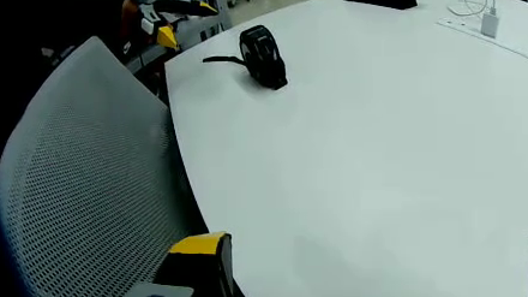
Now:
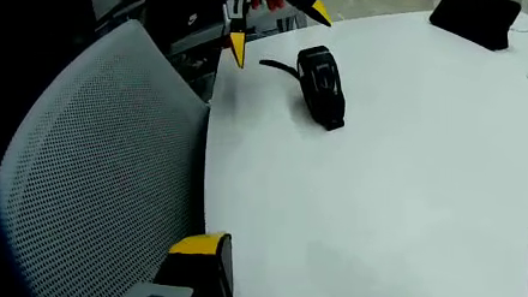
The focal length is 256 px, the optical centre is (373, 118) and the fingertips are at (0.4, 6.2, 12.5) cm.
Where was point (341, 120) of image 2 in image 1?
[284, 79]
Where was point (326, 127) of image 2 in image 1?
[273, 88]
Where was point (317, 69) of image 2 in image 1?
[258, 40]
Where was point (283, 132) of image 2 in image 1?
[238, 107]
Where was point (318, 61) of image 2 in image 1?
[258, 35]
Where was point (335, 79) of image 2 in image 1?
[274, 48]
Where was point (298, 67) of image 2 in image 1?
[241, 49]
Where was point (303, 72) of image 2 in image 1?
[247, 49]
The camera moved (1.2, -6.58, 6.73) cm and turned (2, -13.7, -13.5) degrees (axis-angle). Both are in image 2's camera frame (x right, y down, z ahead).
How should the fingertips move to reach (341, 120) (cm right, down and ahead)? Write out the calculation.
Match in image 1: (284, 79)
Lens distortion: too large to triangulate
Depth by eye ≈ 32.6 cm
Right of the camera = (x - centre x) · depth / focal length = (341 - 373) · 32.6 / 256 = -4.1 cm
Down from the camera = (y - centre y) · depth / focal length = (120 - 118) · 32.6 / 256 = 0.3 cm
From the fingertips = (right, down, depth) - fingertips = (-4.1, 0.3, 32.6) - (0.4, 6.2, 12.5) = (-4.5, -5.9, 20.1) cm
Is that point where the fingertips would close? no
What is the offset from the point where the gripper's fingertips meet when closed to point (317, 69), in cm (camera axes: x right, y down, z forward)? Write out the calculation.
Match in image 1: (258, 40)
Lens distortion: too large to triangulate
Depth by eye ≈ 29.7 cm
Right of the camera ≈ -6.7 cm
Down from the camera ≈ -5.9 cm
From the fingertips = (right, down, depth) - fingertips = (-6.7, -5.9, 29.7) - (0.4, 6.2, 12.5) = (-7.1, -12.1, 17.2) cm
Is that point where the fingertips would close? no
